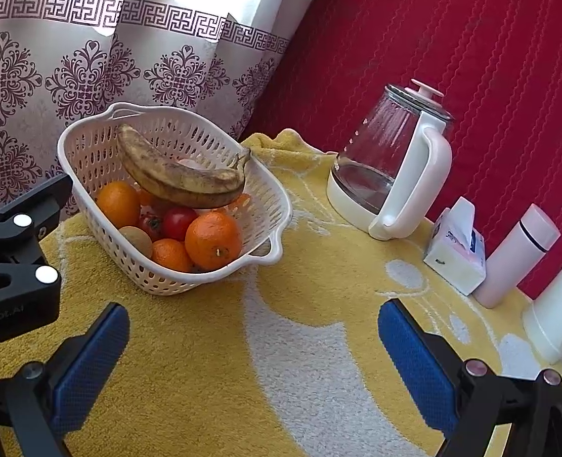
> What is the depth separation between pixel (137, 435) and pixel (120, 163), the farther of the two? Answer in a sentence.
With pixel (137, 435) set to zero depth, pixel (120, 163) sits at 11.5 centimeters.
> closer one? pixel (129, 126) / pixel (60, 64)
Answer in a sentence.
In the depth comparison of pixel (129, 126) and pixel (60, 64), the closer one is pixel (129, 126).
> Please tell me the depth of pixel (176, 359) as seen from the camera. Answer in a sentence.
The distance from the camera to pixel (176, 359) is 17.8 centimeters.
> Along the viewing direction, how far away is pixel (325, 131)? Answer in a sentence.
The z-distance from the camera to pixel (325, 131) is 85.3 centimeters.
> How far back from the lens is pixel (101, 429)? Answer in a sentence.
Pixel (101, 429) has a depth from the camera of 11.9 centimeters.
> What's the straight distance from pixel (101, 429) over to pixel (176, 359)? Answer in a sentence.
Pixel (176, 359) lies at a distance from pixel (101, 429) of about 6.9 centimeters.
